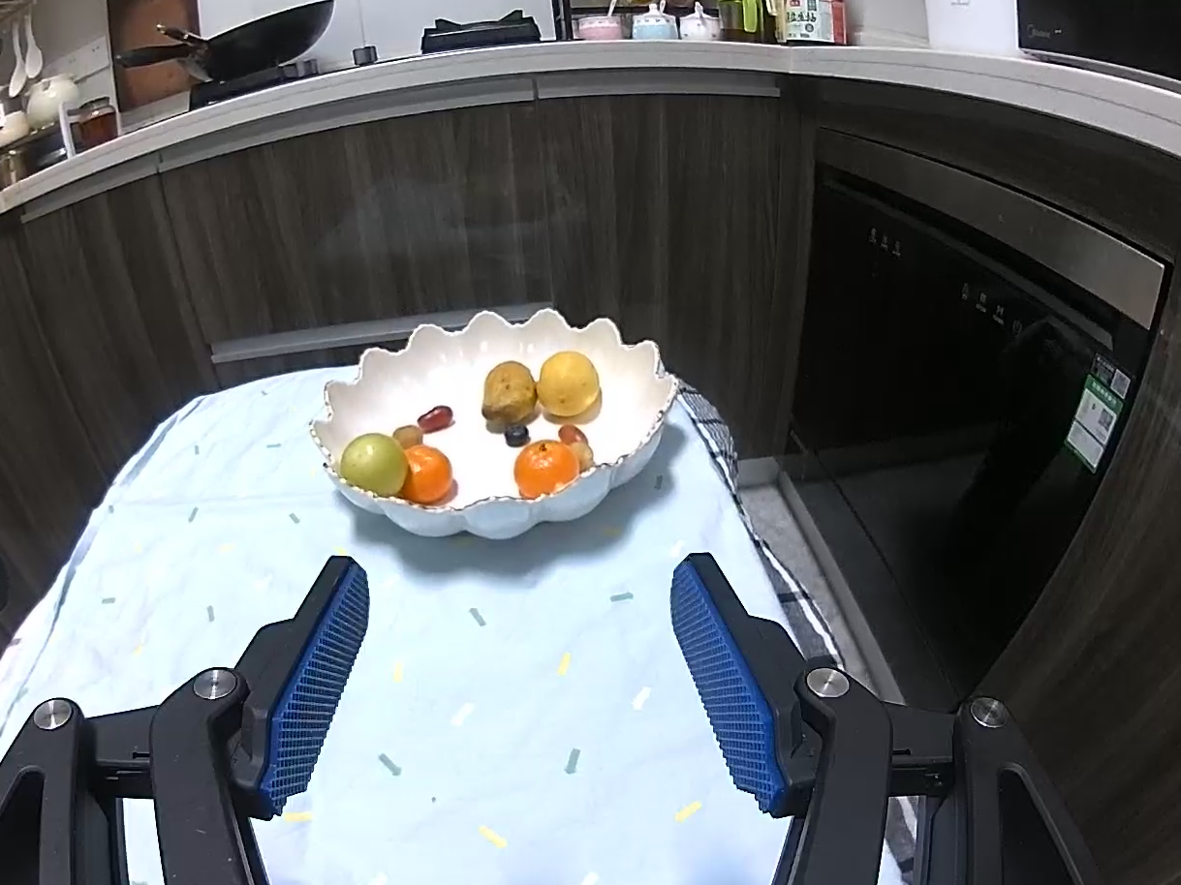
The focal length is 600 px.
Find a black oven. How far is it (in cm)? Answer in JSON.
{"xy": [976, 341], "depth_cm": 45.4}
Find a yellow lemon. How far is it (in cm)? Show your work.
Pixel: (567, 383)
Edge pixels: (537, 386), (600, 386)
Span in pixels = 600 - 537 = 63 px
Actual span ≈ 5.3 cm
Depth = focal length · actual span / span in pixels = 600 · 5.3 / 63 = 50.5 cm
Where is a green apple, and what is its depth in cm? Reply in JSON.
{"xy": [375, 460], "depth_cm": 39.6}
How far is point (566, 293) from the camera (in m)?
0.89
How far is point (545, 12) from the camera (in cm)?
110.5
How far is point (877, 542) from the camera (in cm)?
70.0
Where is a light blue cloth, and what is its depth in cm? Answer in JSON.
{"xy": [473, 707], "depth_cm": 29.7}
